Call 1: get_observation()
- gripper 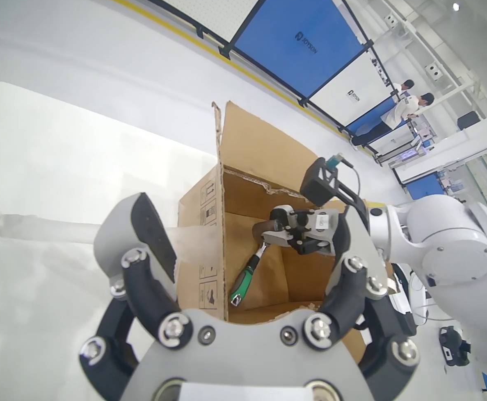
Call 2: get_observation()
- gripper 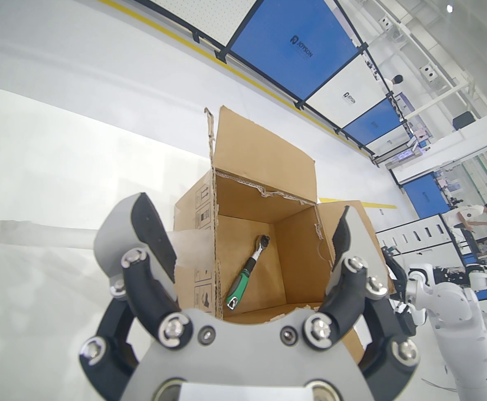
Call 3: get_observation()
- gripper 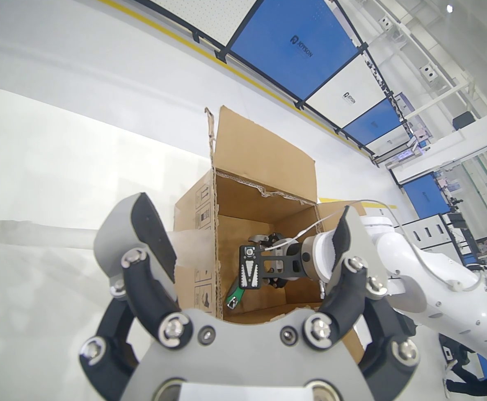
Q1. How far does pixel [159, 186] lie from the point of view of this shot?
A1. Roughly 42.1 cm

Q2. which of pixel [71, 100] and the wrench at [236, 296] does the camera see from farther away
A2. Pixel [71, 100]

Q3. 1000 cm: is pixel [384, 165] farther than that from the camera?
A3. No

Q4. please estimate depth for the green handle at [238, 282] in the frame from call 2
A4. Roughly 41.8 cm

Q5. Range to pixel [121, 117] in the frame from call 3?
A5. Roughly 111.8 cm

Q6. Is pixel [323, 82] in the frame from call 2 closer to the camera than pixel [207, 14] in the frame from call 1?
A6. No

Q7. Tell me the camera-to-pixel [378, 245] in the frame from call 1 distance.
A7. Roughly 24.8 cm

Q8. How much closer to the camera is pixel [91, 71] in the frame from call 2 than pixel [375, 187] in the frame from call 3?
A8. 293.5 cm

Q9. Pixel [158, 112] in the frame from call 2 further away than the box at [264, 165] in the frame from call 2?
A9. Yes

